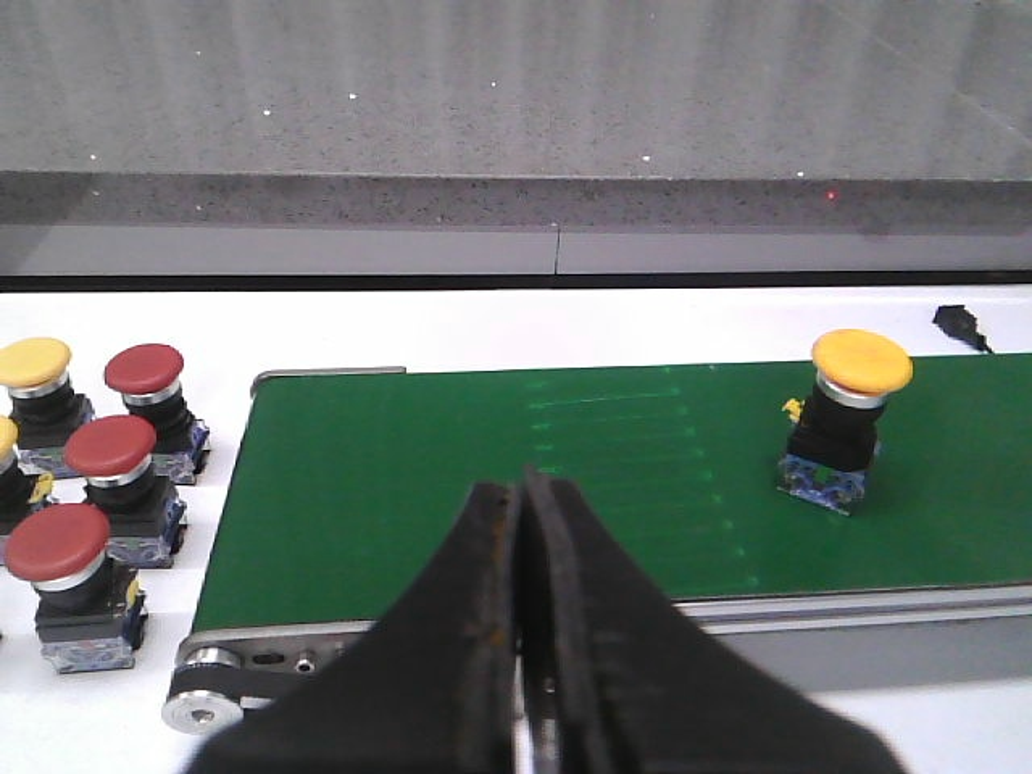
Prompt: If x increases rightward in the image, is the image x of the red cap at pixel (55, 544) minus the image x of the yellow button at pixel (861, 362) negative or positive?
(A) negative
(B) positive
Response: A

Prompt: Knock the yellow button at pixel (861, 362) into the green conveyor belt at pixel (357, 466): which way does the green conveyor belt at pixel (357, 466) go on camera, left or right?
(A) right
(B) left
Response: B

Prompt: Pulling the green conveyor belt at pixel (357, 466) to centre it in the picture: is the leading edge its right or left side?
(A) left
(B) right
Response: B

